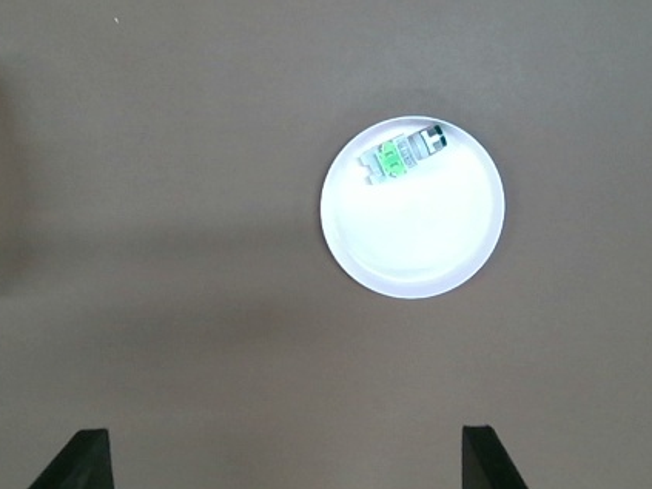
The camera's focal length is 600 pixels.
**Where along the depth axis is point <221, 246>, counting from the camera (centimeters)? No need to be exact. Answer in JSON.**
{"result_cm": 63}

**Looking at this photo, what's the depth of point <213, 378> (centimeters)? No need to be exact. Answer in JSON.**
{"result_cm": 65}

**how far apart point <221, 246> and point <381, 327>
(in centimeters) No need to be exact. Answer in JSON.**
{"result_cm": 19}

